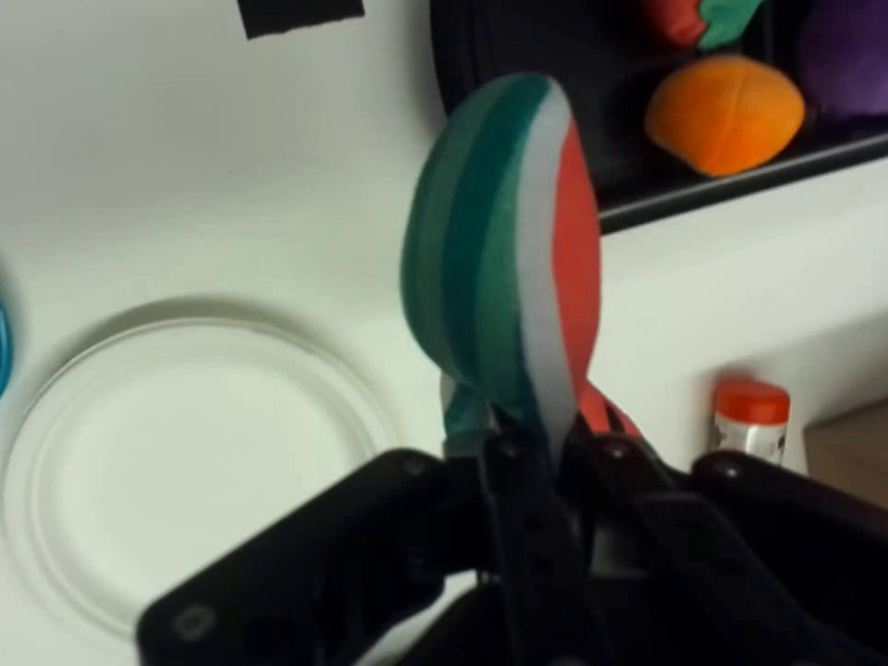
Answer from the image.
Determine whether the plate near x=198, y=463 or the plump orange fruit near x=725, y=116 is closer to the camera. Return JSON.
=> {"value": "plump orange fruit"}
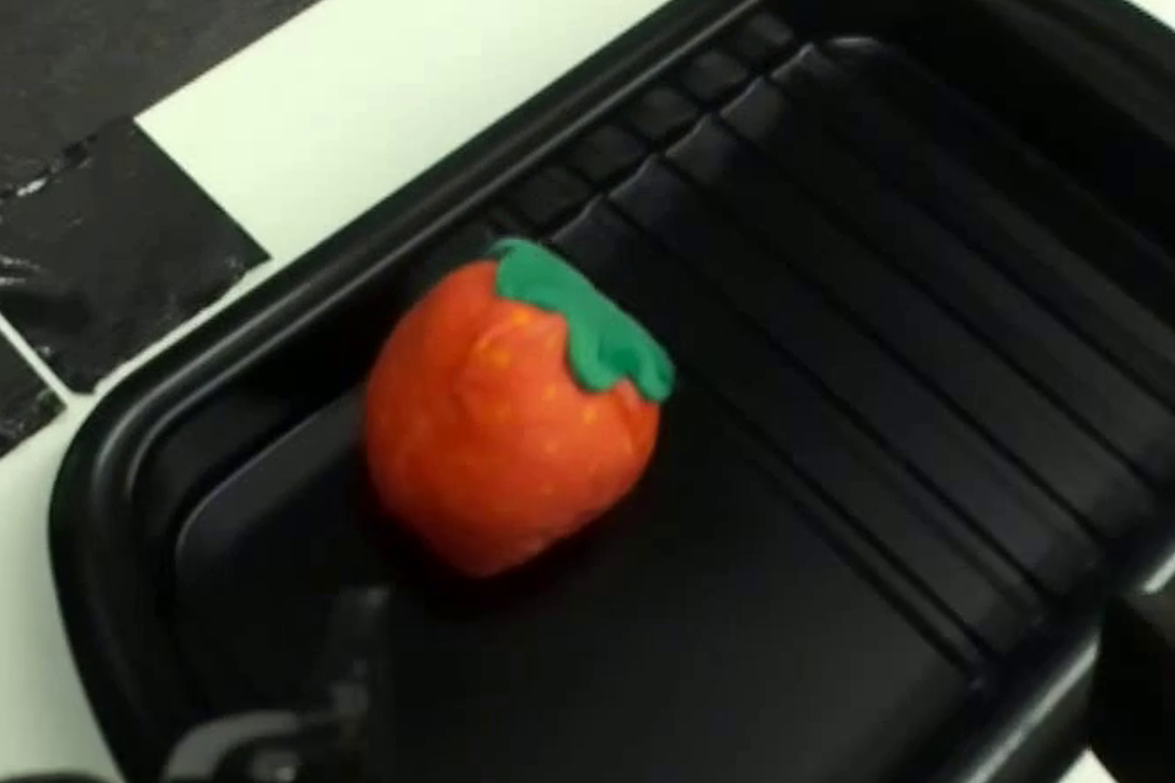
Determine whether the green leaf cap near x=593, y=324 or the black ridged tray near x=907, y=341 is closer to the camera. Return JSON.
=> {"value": "green leaf cap"}
